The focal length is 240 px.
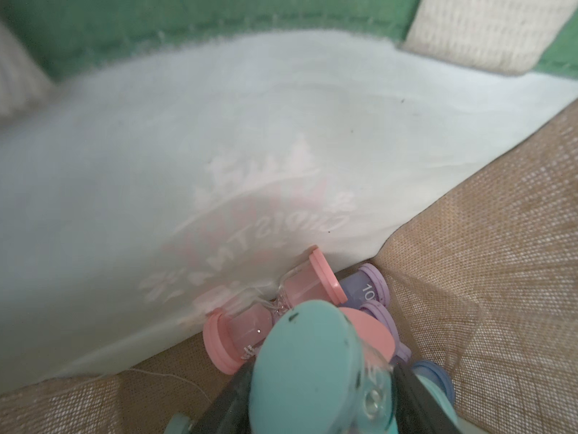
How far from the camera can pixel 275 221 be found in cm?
10.7

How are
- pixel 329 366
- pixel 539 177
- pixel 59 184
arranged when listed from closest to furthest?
pixel 59 184, pixel 329 366, pixel 539 177

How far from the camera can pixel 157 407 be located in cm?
19.0

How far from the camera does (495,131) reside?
86mm

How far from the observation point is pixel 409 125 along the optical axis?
0.257ft

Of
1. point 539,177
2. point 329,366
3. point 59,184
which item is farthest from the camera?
point 539,177

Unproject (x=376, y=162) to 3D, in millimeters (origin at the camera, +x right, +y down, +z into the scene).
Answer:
(34, -19, 92)

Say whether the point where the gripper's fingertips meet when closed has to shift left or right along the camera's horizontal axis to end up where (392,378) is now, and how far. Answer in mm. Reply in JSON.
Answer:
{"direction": "right", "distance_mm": 28}

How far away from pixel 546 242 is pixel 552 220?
0.01 m

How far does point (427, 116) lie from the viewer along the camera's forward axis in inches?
2.97

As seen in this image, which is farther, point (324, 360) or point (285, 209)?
point (285, 209)

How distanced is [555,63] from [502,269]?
112 millimetres

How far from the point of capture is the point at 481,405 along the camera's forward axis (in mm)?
167

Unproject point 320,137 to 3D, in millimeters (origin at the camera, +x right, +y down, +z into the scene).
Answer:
(10, -22, 73)

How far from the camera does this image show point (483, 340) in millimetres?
162

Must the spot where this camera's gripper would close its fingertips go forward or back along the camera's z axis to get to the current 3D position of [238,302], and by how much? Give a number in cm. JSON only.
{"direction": "forward", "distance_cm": 8.8}

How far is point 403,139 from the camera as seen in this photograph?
83mm

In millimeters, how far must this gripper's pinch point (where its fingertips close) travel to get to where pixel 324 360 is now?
20

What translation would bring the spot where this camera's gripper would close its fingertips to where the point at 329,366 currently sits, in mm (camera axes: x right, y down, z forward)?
(5, -10, -19)

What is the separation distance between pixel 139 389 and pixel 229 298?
0.11m

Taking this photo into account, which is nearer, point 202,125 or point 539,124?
point 202,125

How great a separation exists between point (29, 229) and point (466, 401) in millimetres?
271

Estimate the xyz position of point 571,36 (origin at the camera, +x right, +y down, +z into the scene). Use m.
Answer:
(0.073, -0.044, 0.059)

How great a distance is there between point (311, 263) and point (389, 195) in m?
0.07

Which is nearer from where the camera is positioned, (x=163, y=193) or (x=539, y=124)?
(x=163, y=193)

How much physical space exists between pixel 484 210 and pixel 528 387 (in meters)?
0.11

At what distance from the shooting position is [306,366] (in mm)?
78
